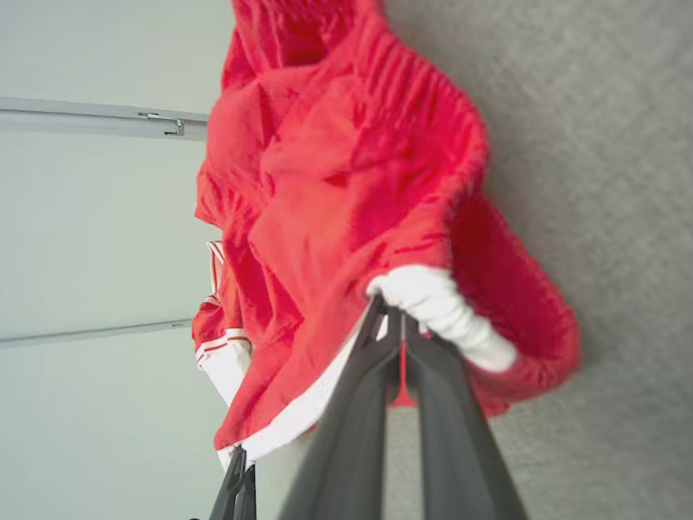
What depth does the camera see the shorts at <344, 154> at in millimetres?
122 mm.
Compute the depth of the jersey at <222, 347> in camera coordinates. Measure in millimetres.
425 mm.
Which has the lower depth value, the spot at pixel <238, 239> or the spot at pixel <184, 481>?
The spot at pixel <238, 239>.
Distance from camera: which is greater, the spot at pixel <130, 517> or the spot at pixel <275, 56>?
The spot at pixel <130, 517>.
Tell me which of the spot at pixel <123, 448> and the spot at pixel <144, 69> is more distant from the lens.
The spot at pixel <123, 448>.
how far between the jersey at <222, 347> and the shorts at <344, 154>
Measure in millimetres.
354 mm.
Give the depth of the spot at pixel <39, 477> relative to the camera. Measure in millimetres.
976 mm.
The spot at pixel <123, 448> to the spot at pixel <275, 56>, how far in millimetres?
1223 mm.
